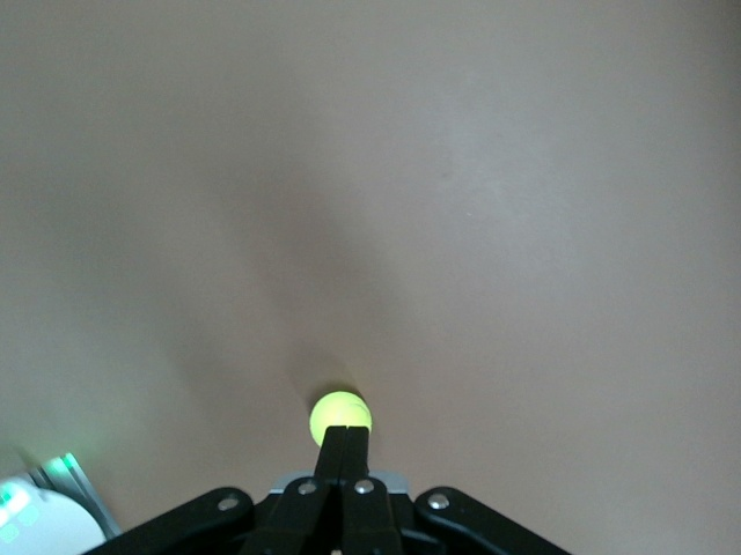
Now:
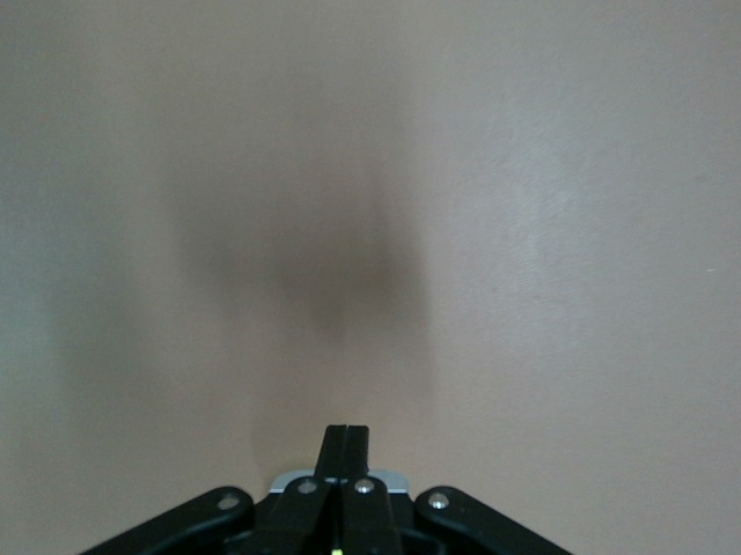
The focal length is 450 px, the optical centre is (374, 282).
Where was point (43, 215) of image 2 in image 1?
[162, 315]
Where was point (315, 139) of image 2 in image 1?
[265, 229]
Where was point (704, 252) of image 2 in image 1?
[452, 202]
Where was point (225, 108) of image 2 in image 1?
[221, 233]
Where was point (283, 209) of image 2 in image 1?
[265, 265]
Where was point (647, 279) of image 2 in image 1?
[435, 224]
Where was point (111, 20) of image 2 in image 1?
[157, 218]
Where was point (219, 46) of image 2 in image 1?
[207, 209]
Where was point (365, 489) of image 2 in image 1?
on the gripper
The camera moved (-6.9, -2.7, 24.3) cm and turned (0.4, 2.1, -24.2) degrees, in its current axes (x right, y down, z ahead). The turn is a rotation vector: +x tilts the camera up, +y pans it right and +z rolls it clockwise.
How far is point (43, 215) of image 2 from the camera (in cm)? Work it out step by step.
Match in image 1: (162, 315)
Lens distortion: small
Corrected for the turn = (162, 315) rotated by (-0.4, -2.1, 24.2) degrees = (147, 224)
Disparity in x = 147 - 43 = 104 px
Pixels from centre = 147 - 374 = -227 px
Depth = (focal length * move right - pixels from centre * move ahead) / disparity = (450 * (-6.9) - (-227) * 24.3) / 104 = (-3105 - (-5516.1)) / 104 = 2411.1 / 104 = 23.2 cm
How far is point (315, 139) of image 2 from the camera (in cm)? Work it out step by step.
Match in image 1: (265, 229)
Lens distortion: small
Corrected for the turn = (265, 229) rotated by (-0.4, -2.1, 24.2) degrees = (279, 188)
Disparity in y = 188 - 139 = 49 px
Pixels from centre = 188 - 282 = -94 px
Depth = (focal length * move down - pixels from centre * move ahead) / disparity = (450 * (-2.7) - (-94) * 24.3) / 49 = (-1215 - (-2284.2)) / 49 = 1069.2 / 49 = 21.8 cm
